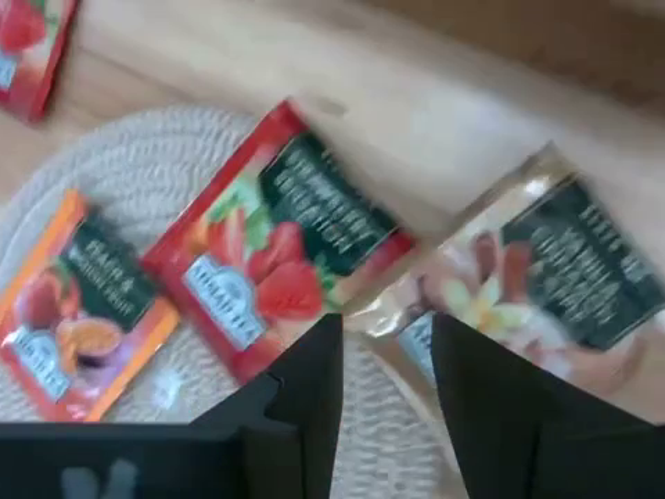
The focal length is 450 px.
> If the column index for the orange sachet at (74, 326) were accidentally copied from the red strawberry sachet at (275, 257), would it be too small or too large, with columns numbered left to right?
too large
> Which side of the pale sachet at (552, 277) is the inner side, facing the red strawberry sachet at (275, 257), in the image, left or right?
left
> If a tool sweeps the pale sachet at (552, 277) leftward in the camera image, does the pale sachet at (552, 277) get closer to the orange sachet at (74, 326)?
yes
